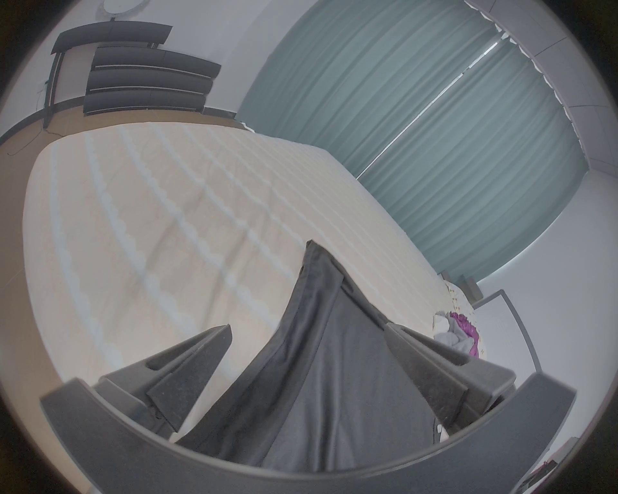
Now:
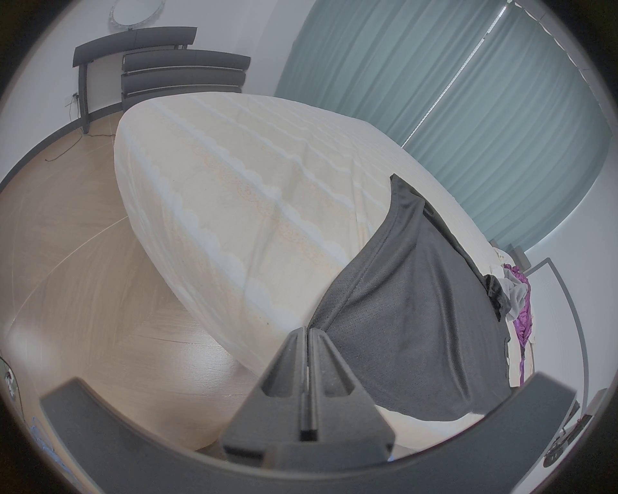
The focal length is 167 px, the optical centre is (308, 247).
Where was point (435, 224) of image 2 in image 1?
[354, 302]
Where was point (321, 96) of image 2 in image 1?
[284, 115]
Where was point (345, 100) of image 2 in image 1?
[307, 122]
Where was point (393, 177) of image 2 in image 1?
[310, 243]
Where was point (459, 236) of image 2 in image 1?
[394, 297]
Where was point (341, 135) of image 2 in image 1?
[260, 179]
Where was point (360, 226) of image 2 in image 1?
hidden
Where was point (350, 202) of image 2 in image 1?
[197, 324]
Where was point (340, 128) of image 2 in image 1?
[268, 165]
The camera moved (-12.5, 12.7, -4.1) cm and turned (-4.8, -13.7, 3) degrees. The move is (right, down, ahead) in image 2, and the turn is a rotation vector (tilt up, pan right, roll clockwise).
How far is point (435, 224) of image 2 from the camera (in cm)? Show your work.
In image 1: (354, 302)
Lens distortion: too large to triangulate
Depth by eye ~ 32.1 cm
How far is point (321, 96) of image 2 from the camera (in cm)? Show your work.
In image 1: (284, 115)
Lens distortion: too large to triangulate
Depth by eye ~ 138.4 cm
